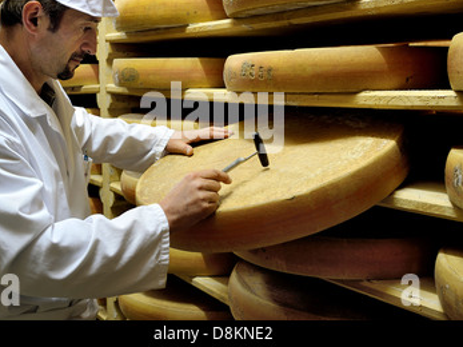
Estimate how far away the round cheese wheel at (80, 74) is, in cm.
276.6
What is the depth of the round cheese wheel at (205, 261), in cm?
201.8
